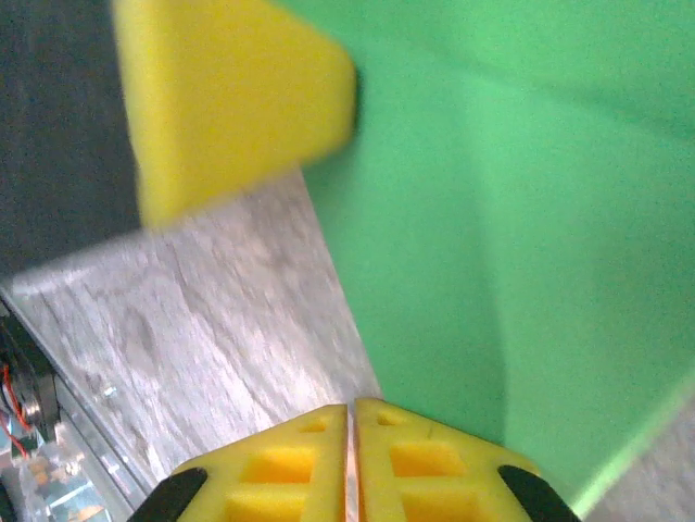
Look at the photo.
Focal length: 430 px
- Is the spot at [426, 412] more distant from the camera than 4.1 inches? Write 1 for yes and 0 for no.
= 0
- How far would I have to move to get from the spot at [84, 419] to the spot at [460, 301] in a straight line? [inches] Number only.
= 10.8
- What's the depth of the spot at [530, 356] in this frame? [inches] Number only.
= 2.6
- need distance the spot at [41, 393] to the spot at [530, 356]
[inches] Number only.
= 13.0
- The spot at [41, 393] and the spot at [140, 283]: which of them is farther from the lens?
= spot at [41, 393]
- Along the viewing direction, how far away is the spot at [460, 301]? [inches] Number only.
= 2.8
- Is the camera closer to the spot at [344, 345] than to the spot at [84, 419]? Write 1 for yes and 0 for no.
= 1
